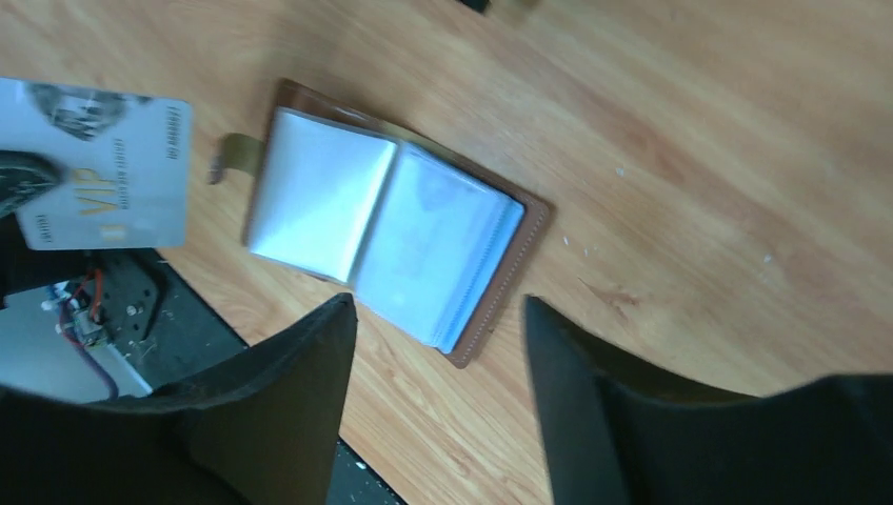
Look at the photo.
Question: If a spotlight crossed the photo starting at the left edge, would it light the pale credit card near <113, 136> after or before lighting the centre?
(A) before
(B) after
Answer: (A)

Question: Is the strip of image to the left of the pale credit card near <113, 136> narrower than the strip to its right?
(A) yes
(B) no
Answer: (A)

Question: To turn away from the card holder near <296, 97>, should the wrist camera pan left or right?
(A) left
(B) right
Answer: (B)

